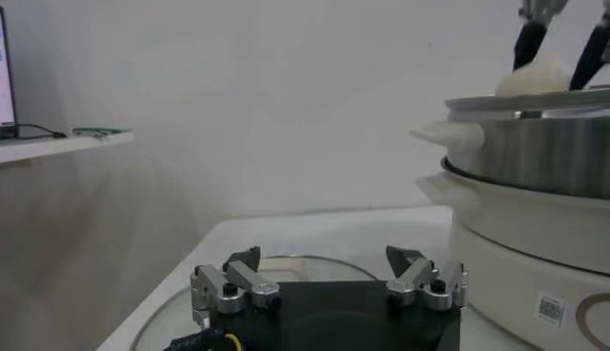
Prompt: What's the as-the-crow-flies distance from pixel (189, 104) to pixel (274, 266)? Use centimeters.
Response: Approximately 39.9 cm.

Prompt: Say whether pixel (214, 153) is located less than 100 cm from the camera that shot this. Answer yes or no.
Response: yes

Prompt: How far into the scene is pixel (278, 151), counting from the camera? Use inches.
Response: I'd estimate 26.1 in.

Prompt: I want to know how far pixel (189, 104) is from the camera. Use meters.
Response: It's 0.652 m away.

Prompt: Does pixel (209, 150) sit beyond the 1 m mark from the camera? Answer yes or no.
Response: no

